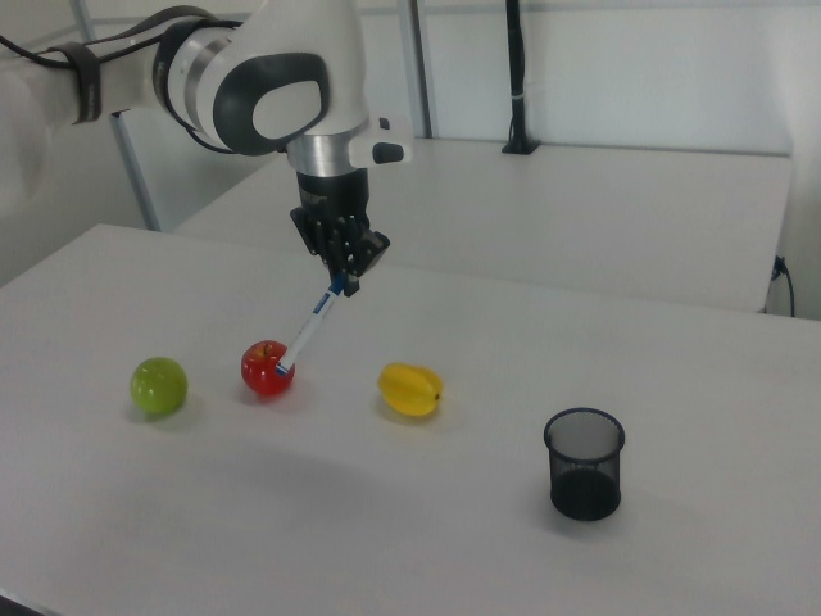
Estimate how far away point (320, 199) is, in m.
0.806
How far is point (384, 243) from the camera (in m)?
0.843
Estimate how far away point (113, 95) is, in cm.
69.1
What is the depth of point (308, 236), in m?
0.899
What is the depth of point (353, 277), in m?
0.898
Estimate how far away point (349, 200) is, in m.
0.811
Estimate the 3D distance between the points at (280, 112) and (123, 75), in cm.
14.8
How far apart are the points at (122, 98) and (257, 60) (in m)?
0.140
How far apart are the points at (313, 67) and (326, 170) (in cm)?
11.7
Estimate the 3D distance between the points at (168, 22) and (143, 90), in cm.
6.6
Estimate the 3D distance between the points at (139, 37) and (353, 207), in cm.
25.8
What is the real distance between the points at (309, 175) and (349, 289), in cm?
16.3
